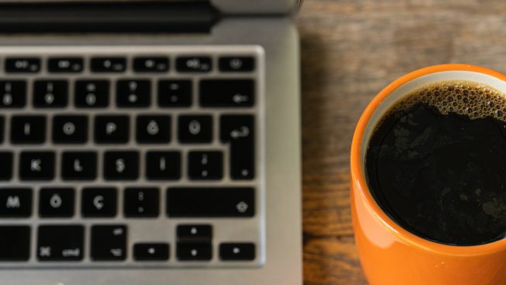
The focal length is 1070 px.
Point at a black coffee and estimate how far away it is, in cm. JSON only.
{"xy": [458, 164], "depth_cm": 42.3}
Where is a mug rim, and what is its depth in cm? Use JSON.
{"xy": [431, 244], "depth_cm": 40.1}
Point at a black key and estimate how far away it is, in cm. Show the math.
Location: (210, 202)
Edges: (165, 202), (253, 202)
Size in the image = 253 − 165 = 88 px
Physical size ≈ 4.0 cm
Depth = focal length × physical size / size in the image = 1070 × 4.0 / 88 = 48.6 cm
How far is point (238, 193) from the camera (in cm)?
49.2
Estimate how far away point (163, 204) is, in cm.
49.2
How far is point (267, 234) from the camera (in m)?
0.490
